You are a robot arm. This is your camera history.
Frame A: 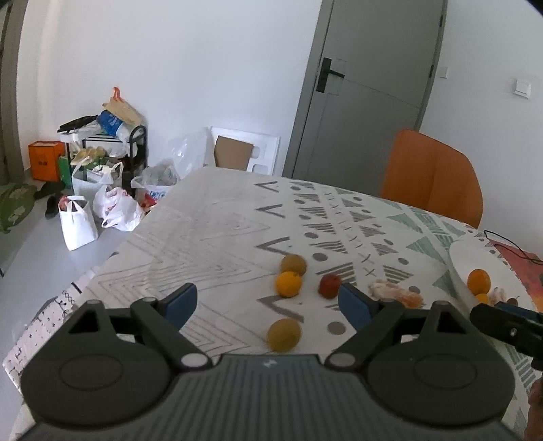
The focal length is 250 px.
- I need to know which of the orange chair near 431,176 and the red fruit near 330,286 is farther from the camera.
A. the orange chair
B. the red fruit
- A
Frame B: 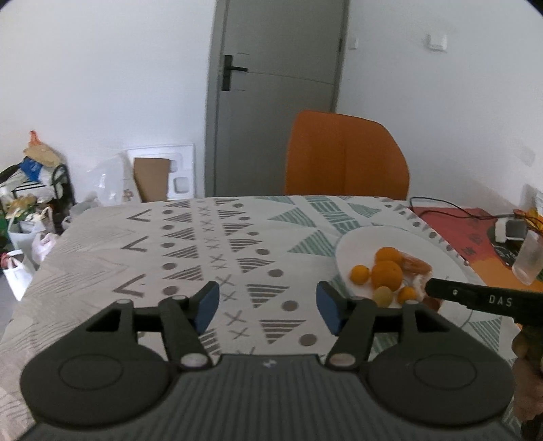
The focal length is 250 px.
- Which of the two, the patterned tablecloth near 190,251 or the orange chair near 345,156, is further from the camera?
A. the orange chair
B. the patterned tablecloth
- A
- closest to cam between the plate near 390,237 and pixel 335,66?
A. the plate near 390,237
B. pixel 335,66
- A
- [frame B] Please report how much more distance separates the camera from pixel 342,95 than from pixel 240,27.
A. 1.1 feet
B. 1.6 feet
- A
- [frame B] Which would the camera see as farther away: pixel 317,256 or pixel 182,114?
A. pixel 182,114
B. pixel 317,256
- A
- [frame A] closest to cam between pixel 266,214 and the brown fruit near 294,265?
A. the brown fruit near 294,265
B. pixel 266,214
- A
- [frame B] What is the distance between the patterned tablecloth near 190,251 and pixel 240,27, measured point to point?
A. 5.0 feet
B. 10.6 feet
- A
